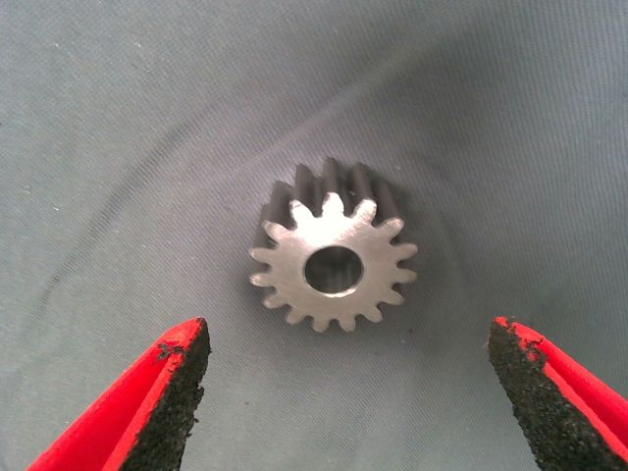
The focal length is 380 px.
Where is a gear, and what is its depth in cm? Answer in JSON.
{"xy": [332, 259], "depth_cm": 10.2}
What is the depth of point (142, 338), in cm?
13.7
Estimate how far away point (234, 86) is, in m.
0.094
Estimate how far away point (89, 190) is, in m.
0.108
